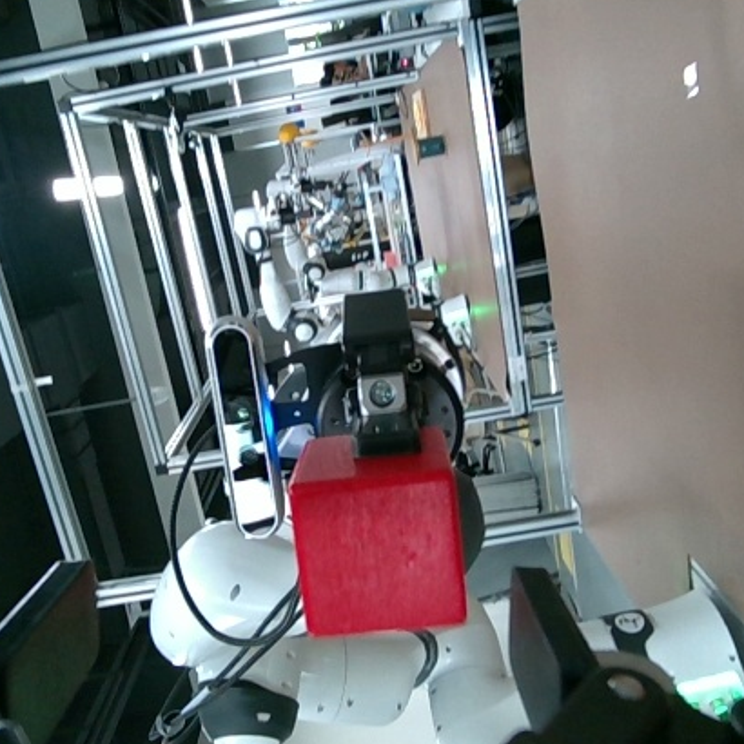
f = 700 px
| the red block at (376, 519) along-axis distance ahead of gripper | 6 cm |
| gripper lateral delta to the red block at (376, 519) | 2 cm right |
